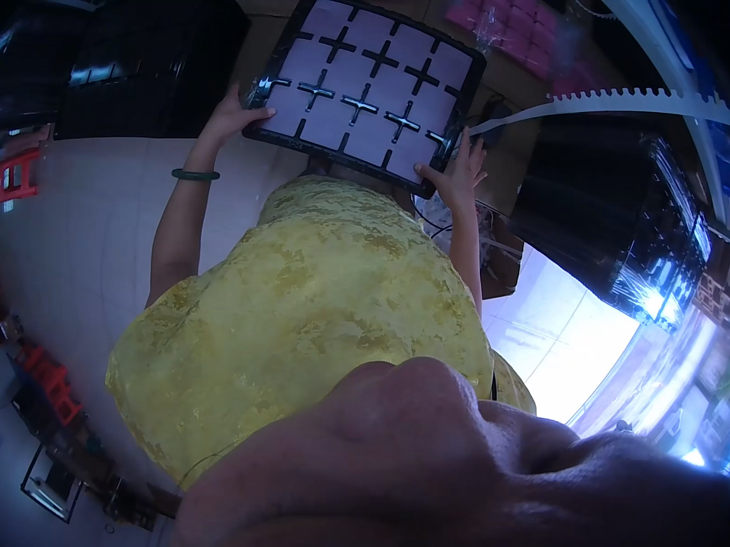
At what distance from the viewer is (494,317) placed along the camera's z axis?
1627 mm

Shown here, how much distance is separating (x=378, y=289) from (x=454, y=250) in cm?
26.2

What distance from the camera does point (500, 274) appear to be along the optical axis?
3.766ft

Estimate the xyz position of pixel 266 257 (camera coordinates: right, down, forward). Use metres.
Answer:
(-0.084, -0.015, 0.231)

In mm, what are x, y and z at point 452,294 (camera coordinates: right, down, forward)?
(88, 20, 273)

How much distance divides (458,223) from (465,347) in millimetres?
257

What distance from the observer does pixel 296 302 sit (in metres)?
0.217

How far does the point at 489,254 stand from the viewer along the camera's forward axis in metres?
1.253

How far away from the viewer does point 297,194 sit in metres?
0.462

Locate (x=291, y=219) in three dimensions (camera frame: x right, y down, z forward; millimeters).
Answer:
(-72, -54, 270)

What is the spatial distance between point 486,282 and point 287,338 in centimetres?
117.4

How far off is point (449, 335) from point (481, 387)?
0.184 feet

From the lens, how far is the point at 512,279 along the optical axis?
1073 millimetres

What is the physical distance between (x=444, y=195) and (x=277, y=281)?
33.5 centimetres

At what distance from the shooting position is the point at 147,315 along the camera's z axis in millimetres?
190

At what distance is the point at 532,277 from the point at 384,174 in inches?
59.01

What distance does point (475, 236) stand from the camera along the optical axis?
444 millimetres

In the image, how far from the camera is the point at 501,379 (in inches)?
10.01
